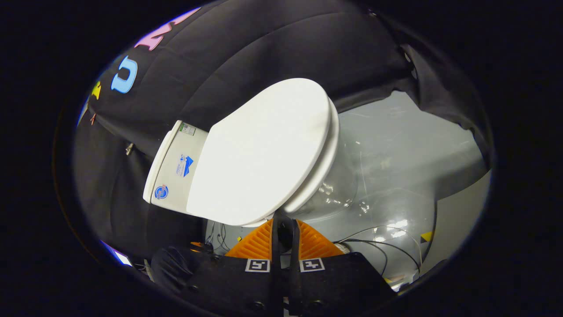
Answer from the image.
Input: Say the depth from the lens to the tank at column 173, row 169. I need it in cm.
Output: Estimated at 38.4 cm.
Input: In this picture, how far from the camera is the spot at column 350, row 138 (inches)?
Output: Looks like 23.7 in.
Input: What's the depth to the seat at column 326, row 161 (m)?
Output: It's about 0.162 m away.
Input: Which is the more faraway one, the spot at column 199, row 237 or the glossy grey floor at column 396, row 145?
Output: I'd go with the spot at column 199, row 237.
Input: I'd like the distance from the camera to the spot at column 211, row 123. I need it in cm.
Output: Roughly 71.8 cm from the viewpoint.
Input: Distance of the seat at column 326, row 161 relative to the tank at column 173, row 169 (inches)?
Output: I get 18.9 in.
